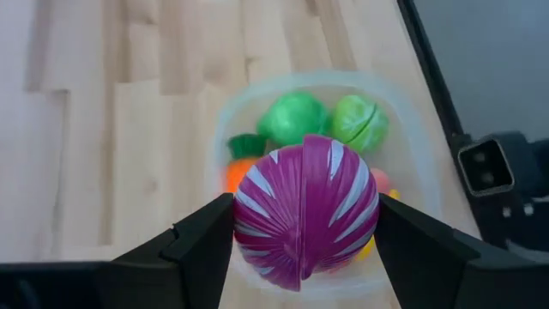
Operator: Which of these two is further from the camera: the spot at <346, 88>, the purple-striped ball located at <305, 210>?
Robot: Of the spot at <346, 88> and the purple-striped ball located at <305, 210>, the one sitting further away is the spot at <346, 88>.
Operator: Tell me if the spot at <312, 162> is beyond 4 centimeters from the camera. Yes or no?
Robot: Yes.
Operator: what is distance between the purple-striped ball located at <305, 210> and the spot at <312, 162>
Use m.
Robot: Measured point to point, the purple-striped ball located at <305, 210> and the spot at <312, 162> are 0.016 meters apart.
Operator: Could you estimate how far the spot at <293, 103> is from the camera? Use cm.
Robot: The spot at <293, 103> lies at roughly 22.4 centimeters from the camera.
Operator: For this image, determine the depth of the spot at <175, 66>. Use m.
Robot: Relative to the camera, the spot at <175, 66> sits at a depth of 0.284 meters.
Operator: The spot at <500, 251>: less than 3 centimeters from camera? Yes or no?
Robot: No.
